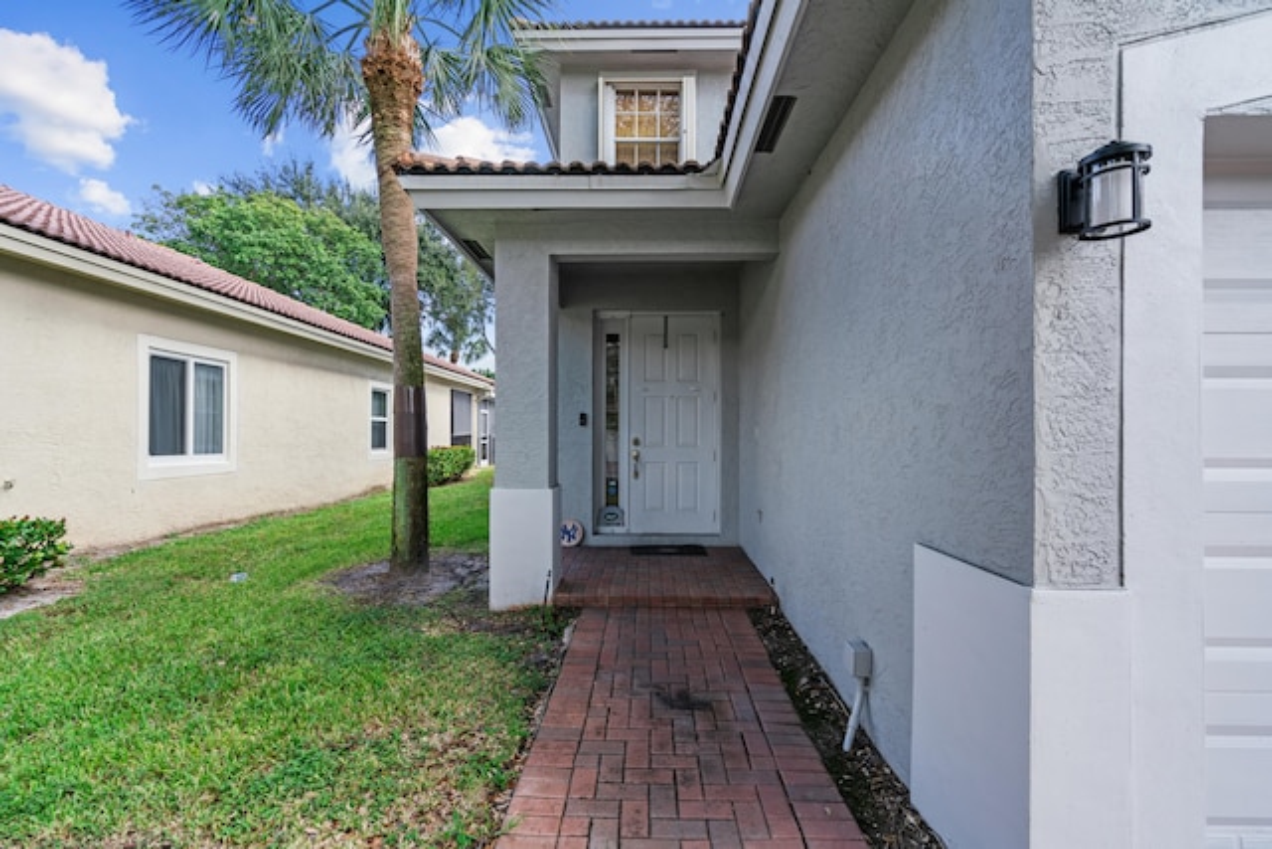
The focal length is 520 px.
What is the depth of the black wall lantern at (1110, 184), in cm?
146.4
